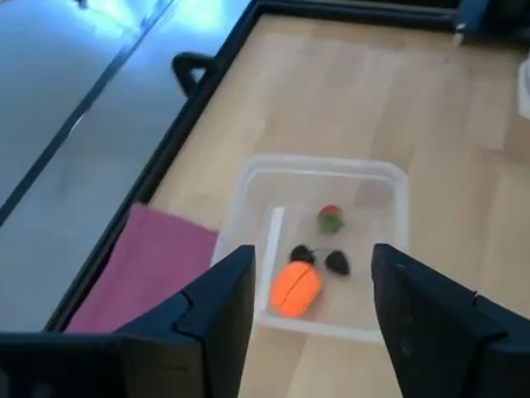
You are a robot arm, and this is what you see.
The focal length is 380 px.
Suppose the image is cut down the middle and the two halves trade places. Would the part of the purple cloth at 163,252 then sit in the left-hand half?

no

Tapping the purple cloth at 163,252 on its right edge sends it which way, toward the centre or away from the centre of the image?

away from the centre

